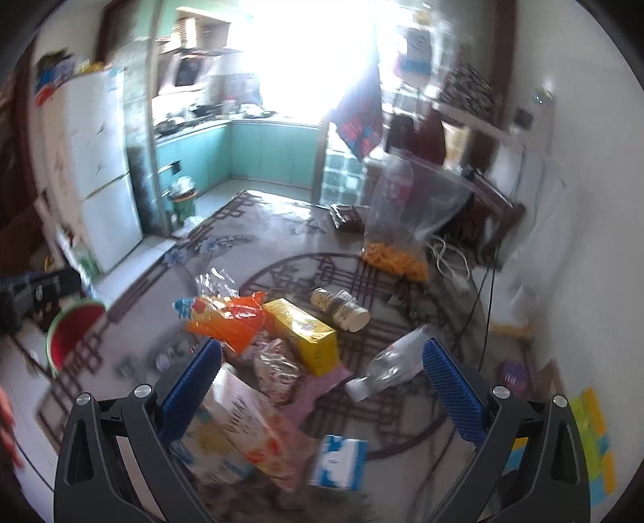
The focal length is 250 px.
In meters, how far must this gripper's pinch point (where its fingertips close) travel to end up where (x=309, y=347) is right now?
0.159

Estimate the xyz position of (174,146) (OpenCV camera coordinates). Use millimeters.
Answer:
(-1323, -1114, 1710)

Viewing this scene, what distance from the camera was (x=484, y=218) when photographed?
0.803 meters

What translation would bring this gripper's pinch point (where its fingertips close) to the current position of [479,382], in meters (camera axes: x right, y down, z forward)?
(0.058, 0.005, -0.057)

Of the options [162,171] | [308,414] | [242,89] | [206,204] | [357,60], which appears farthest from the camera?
[242,89]

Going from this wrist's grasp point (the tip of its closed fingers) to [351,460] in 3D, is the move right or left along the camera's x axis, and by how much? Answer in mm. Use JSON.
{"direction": "right", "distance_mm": 23}

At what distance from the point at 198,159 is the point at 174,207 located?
26.41 inches

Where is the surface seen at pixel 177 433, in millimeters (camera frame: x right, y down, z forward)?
(-50, 56, 61)

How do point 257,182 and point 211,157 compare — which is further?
point 257,182

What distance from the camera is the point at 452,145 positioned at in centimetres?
95.9

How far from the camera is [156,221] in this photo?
5.601 ft

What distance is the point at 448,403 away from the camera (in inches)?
3.15

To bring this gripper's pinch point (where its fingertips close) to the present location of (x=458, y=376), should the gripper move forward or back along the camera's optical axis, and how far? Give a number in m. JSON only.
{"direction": "back", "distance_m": 0.051}

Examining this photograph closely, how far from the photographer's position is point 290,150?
2491mm

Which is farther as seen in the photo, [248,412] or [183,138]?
[183,138]

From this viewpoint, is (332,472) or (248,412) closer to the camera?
(332,472)

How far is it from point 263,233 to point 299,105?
2766 mm

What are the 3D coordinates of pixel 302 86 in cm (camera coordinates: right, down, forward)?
(-24.3, -225.5, 240.4)

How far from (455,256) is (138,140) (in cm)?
209.0

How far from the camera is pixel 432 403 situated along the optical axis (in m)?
0.316

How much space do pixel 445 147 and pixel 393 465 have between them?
3.439 feet

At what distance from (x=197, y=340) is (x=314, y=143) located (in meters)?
2.512

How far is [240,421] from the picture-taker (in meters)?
0.177

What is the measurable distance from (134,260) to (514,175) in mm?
2294

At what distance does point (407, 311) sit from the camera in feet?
1.519

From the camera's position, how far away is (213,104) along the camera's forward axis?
2.555 m

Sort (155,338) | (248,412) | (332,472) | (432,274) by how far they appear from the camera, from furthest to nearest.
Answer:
1. (432,274)
2. (155,338)
3. (248,412)
4. (332,472)
